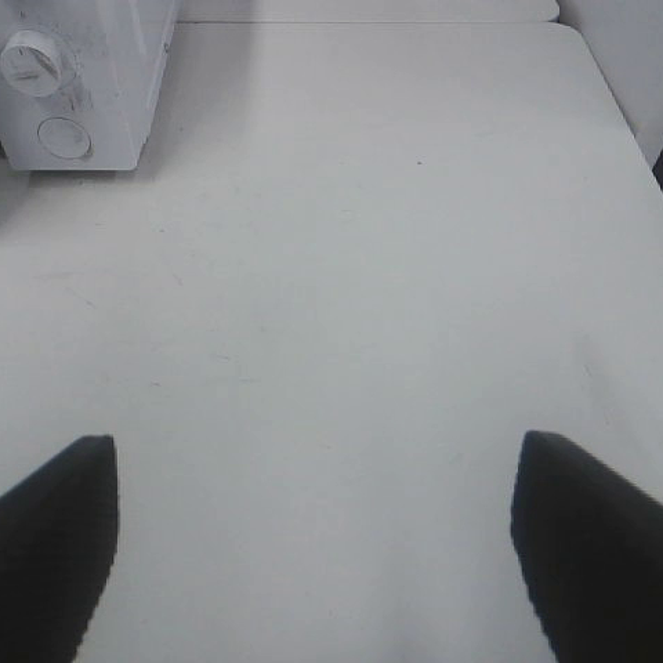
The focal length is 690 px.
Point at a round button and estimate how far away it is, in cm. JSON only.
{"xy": [62, 137], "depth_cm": 48.9}
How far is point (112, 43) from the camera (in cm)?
44.5
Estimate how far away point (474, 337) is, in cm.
43.9
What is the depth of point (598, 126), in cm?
58.5
